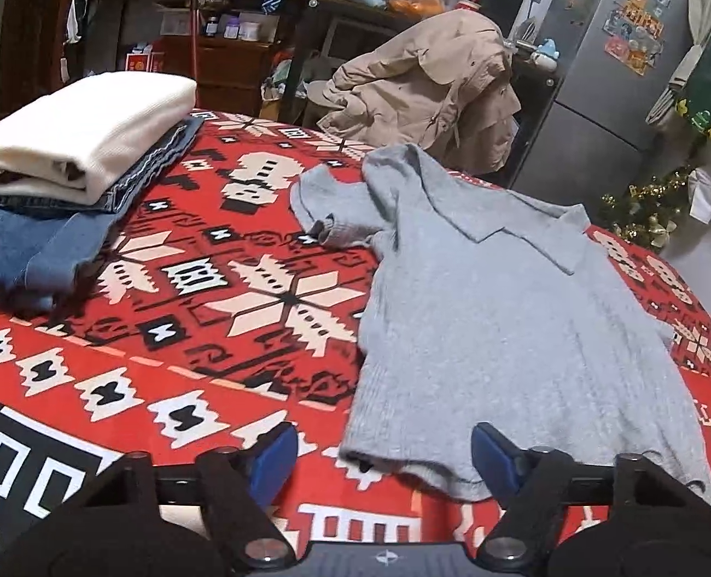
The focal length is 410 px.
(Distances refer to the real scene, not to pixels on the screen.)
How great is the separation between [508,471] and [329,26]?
191.1 cm

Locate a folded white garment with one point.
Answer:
(88, 129)

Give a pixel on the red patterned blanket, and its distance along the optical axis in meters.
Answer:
(197, 309), 0.231 meters

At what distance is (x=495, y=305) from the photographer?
1.030 feet

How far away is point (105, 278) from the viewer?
9.00 inches

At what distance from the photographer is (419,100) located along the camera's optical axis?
3.112ft

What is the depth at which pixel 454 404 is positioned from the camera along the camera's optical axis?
22.2 cm

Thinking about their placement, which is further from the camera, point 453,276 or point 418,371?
point 453,276

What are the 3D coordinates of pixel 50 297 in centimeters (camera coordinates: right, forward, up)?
(-17.5, 18.5, 0.1)

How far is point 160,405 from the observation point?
0.576ft

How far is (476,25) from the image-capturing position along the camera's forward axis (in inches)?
34.29

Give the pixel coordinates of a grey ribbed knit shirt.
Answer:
[498,309]

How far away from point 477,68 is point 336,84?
42.2cm

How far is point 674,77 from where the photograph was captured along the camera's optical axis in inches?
39.26

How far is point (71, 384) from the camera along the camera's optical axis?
16.7 centimetres

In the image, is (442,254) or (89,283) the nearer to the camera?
(89,283)

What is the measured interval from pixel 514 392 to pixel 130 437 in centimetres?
22.4

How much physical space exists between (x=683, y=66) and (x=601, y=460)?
1578 mm

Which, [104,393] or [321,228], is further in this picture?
[321,228]

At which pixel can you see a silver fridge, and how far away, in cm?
(607,90), 124.2 cm

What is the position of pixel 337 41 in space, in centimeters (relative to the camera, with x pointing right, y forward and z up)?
(-10.1, 160.4, 112.6)
